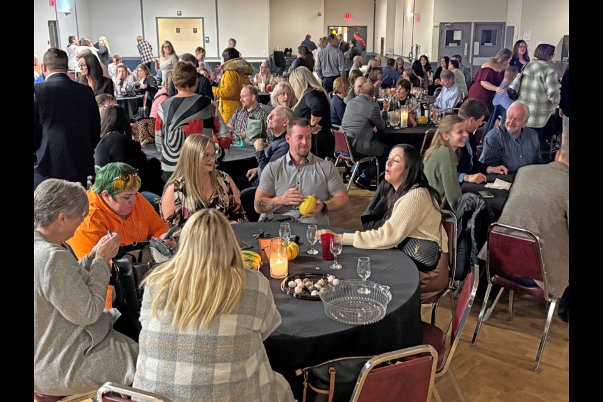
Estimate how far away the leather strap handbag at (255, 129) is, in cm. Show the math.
Edges: (252, 117), (252, 145)
Actual span ~ 27.0 cm
Span in the image = 145 - 117 = 28 px
Focal length ~ 560 px
Distance = focal length * actual span / span in the image = 560 * 27.0 / 28 = 540.0 cm
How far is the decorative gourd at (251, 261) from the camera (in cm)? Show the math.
Edges: (251, 250), (251, 269)
Actual span ~ 9.3 cm
Span in the image = 269 - 250 = 19 px
Distance = focal length * actual span / span in the image = 560 * 9.3 / 19 = 274.1 cm
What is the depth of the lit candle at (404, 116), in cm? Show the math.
Edges: (404, 105), (404, 127)
Actual span ~ 27.4 cm
Span in the image = 127 - 105 = 22 px
Distance = focal length * actual span / span in the image = 560 * 27.4 / 22 = 697.5 cm
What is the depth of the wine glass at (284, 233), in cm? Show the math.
Edges: (286, 222), (286, 242)
Actual span ~ 10.9 cm
Span in the image = 242 - 222 = 20 px
Distance = focal length * actual span / span in the image = 560 * 10.9 / 20 = 305.2 cm
